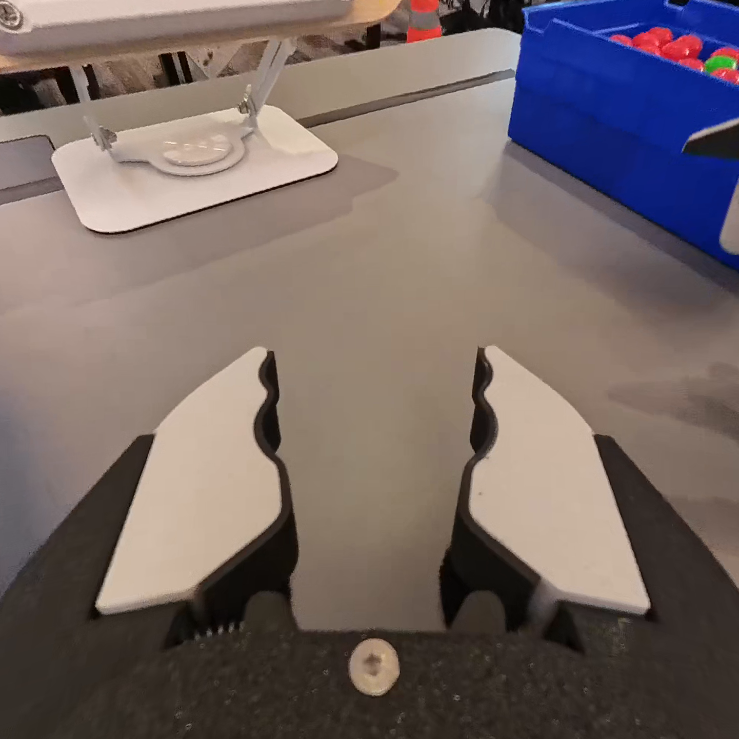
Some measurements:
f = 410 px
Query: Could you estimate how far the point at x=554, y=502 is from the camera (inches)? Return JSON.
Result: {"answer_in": 2.9}
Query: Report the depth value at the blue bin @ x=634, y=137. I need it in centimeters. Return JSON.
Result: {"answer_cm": 33.0}
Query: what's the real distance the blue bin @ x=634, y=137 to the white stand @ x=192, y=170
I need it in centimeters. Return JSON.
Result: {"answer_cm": 37.0}
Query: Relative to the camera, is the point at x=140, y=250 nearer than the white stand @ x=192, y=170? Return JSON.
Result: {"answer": true}
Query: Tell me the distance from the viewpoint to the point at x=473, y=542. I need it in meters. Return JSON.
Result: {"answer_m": 0.069}
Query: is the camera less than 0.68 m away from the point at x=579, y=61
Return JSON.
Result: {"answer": true}
